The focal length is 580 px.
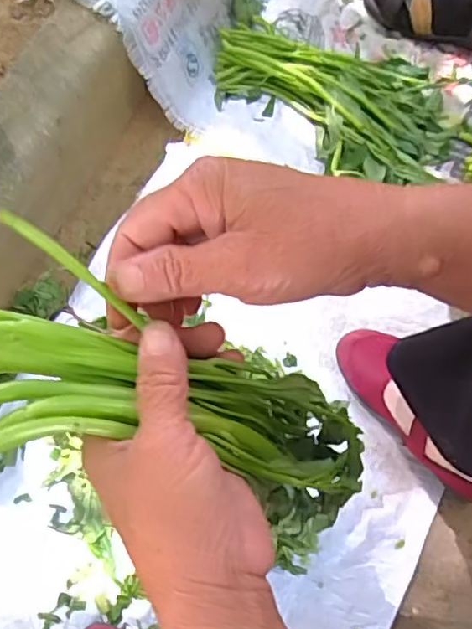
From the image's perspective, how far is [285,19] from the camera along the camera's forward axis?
0.89 m

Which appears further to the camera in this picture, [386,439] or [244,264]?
[386,439]

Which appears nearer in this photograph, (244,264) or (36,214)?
(244,264)

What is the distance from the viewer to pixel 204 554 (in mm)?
211

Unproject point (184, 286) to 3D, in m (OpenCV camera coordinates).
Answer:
(-0.023, -0.011, 0.243)

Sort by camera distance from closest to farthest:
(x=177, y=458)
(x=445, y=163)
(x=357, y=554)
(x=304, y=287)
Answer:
1. (x=177, y=458)
2. (x=304, y=287)
3. (x=357, y=554)
4. (x=445, y=163)

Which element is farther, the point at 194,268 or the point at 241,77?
the point at 241,77

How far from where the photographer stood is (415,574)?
0.67 metres

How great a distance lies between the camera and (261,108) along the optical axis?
83.9 centimetres

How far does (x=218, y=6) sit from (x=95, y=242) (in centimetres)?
37.4

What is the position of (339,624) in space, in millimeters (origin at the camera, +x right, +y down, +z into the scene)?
(109, 338, 628)

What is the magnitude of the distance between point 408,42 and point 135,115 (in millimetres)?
409

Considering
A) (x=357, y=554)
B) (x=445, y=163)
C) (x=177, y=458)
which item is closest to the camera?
(x=177, y=458)

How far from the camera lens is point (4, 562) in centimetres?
60.0

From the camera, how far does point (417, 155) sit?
83.0cm

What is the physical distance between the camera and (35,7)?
714 mm

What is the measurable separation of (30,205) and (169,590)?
0.55 metres

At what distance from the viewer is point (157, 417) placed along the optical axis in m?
0.23

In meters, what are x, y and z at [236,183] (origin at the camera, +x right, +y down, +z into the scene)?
(-0.001, -0.052, 0.235)

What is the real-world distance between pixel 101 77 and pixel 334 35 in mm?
387

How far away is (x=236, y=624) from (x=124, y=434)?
0.09m

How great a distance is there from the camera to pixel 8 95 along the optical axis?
629 mm

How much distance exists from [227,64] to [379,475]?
1.915 feet
